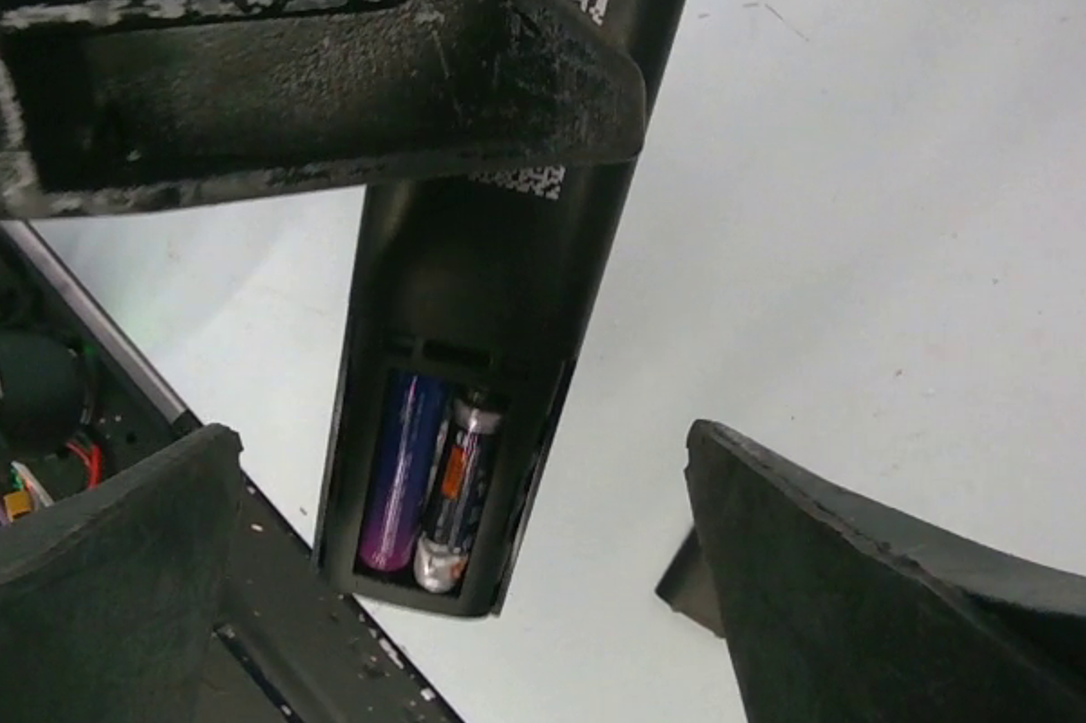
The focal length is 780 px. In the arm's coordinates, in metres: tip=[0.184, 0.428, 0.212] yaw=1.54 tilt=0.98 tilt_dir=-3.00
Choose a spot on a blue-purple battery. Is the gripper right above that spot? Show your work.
Blue-purple battery: at (418, 393)
Where the gripper would land: (462, 439)
Error right in the picture: about -0.002 m
Error up in the picture: about 0.009 m
Picture right, in the arm's axes = (cos(yaw), sin(yaw)) = (cos(1.54), sin(1.54)) = (0.031, 1.000)
Picture up, in the arm's axes = (-sin(yaw), cos(yaw)) = (-1.000, 0.031)
Move = error right * picture right + error up * picture up = -0.002 * (0.031, 1.000) + 0.009 * (-1.000, 0.031) = (-0.009, -0.002) m
New position = tip + move = (0.184, 0.428) + (-0.009, -0.002) = (0.175, 0.426) m
Length of the move = sqrt((-0.009)^2 + (-0.002)^2) = 0.009 m
Lined up (within 0.02 m)? 0.009 < 0.02, so yes
